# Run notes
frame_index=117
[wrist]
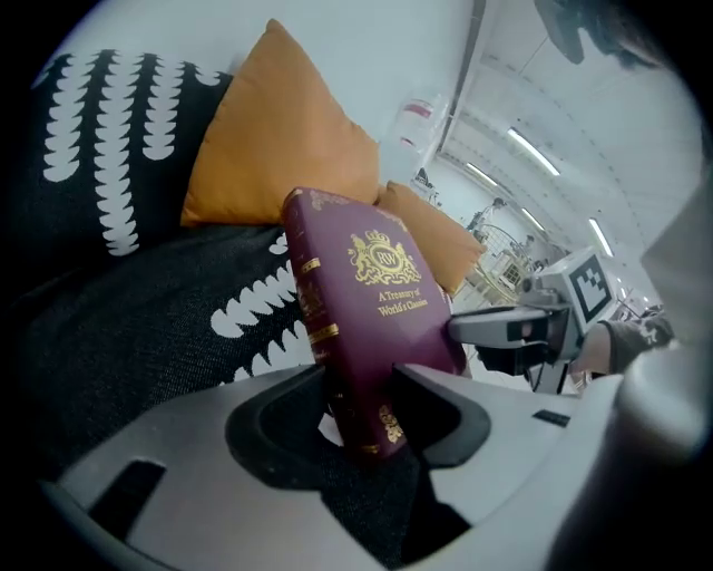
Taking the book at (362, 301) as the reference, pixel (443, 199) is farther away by 472.0 centimetres.
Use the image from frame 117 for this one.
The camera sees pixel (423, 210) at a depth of 45.0 centimetres.
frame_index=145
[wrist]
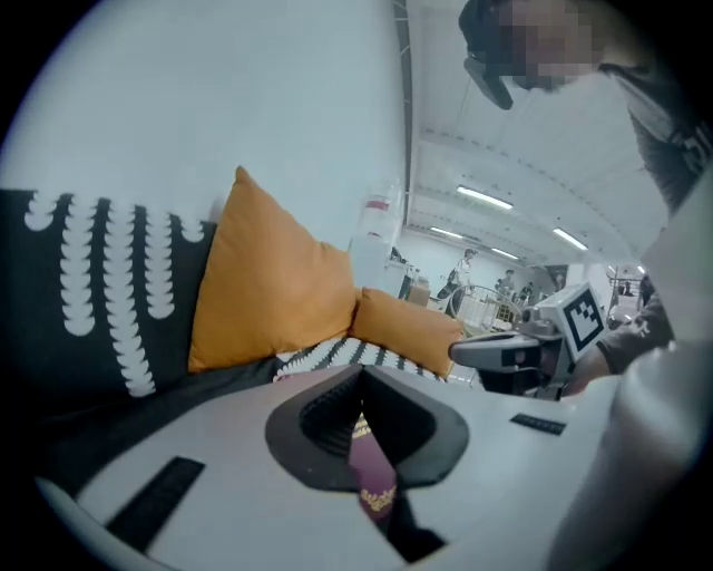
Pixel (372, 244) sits 118.2 centimetres from the camera.
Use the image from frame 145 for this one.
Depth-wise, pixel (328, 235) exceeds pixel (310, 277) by 49.0 centimetres.
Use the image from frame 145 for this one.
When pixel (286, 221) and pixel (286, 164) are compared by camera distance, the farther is pixel (286, 164).
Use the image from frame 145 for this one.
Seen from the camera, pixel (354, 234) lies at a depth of 124.8 centimetres.
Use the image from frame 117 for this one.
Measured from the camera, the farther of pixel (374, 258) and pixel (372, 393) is pixel (374, 258).
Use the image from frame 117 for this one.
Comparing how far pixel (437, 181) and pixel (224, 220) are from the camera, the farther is pixel (437, 181).
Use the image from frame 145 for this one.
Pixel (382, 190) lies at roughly 119.1 centimetres from the camera.
